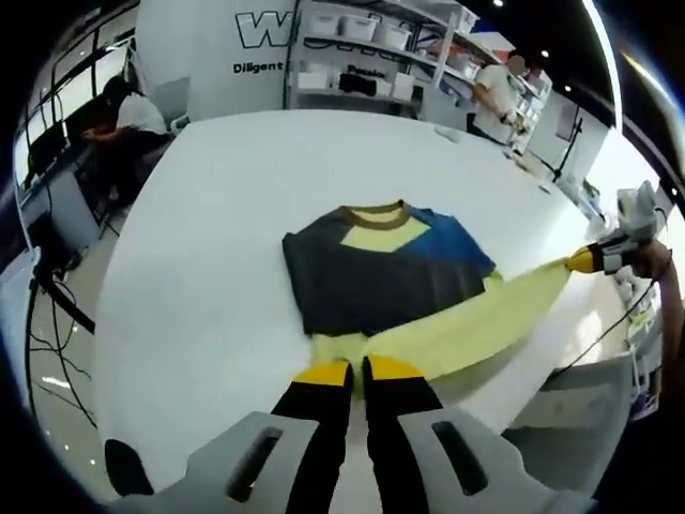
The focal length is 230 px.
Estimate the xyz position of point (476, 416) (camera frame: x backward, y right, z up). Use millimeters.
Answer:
(-194, 159, -195)

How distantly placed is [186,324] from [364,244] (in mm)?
275

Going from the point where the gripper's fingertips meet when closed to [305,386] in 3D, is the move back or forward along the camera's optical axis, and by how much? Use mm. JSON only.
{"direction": "back", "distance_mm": 44}

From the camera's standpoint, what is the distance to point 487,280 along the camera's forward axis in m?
0.344

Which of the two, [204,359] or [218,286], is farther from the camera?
[218,286]

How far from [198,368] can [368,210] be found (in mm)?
360

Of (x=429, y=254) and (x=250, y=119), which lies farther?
(x=250, y=119)

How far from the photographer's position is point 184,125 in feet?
4.080

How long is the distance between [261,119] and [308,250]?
0.722 meters

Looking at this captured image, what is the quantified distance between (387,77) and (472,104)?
164.1 centimetres

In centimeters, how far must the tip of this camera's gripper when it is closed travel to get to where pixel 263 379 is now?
13.9

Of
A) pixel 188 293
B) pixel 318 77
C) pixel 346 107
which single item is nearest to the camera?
pixel 188 293

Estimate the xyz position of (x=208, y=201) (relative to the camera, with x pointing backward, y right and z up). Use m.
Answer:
(-0.364, -0.265, 0.105)

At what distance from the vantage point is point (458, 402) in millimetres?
207

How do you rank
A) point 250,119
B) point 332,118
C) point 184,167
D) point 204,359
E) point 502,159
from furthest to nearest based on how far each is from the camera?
1. point 502,159
2. point 332,118
3. point 250,119
4. point 184,167
5. point 204,359

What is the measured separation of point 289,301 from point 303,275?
3.8 centimetres

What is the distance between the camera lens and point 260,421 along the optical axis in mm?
51

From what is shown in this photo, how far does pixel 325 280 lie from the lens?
29.0cm

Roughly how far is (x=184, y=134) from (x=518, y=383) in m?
1.147

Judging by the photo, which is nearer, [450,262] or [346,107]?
[450,262]

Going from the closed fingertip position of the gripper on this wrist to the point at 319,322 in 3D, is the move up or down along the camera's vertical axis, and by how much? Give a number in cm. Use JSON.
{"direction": "down", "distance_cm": 2.4}

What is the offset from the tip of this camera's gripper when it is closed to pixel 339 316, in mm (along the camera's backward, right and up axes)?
(-135, -7, -19)

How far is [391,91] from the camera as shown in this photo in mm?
1920

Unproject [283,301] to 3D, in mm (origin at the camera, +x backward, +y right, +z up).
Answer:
(-267, -79, -54)

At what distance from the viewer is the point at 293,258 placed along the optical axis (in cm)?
29.3

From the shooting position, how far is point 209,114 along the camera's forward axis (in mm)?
1731

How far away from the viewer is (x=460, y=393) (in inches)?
8.44
